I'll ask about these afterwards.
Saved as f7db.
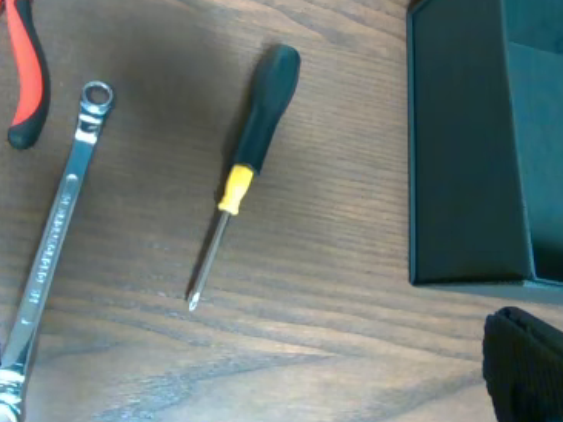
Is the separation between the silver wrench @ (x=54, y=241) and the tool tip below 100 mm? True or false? false
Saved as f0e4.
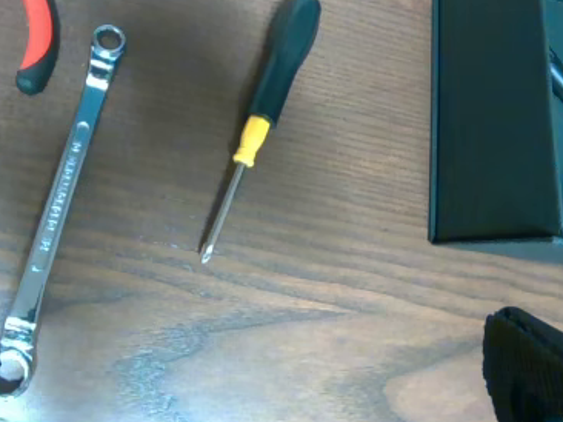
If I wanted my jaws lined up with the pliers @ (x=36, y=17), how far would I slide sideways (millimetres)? That's 94 mm to the left.
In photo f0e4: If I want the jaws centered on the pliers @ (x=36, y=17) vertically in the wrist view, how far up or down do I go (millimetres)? The pliers @ (x=36, y=17) is 29 mm up.
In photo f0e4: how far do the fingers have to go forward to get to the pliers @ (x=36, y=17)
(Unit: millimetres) 162 mm more.
